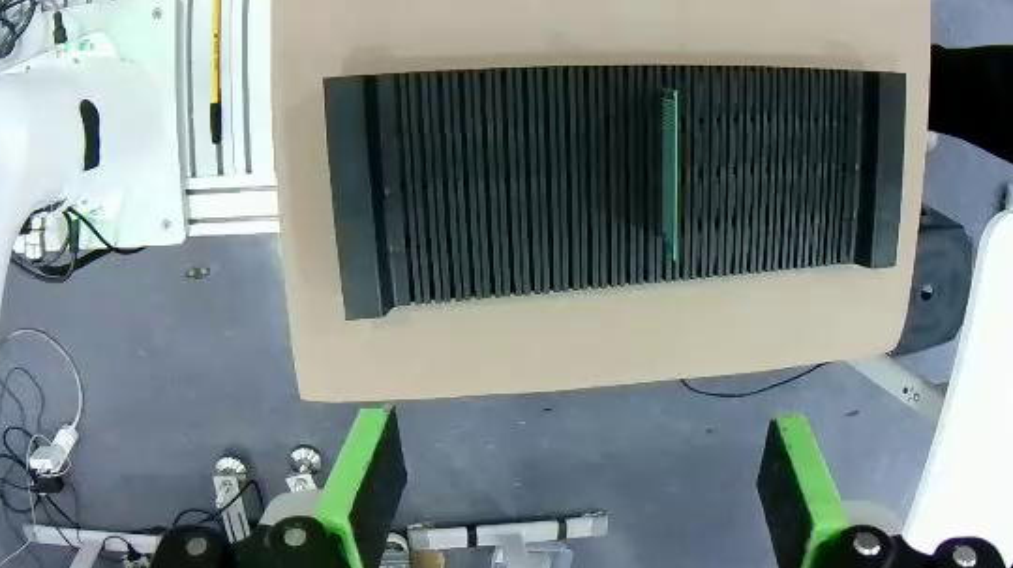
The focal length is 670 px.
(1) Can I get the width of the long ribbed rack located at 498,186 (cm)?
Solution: 17.9
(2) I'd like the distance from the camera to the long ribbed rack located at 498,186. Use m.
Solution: 0.506
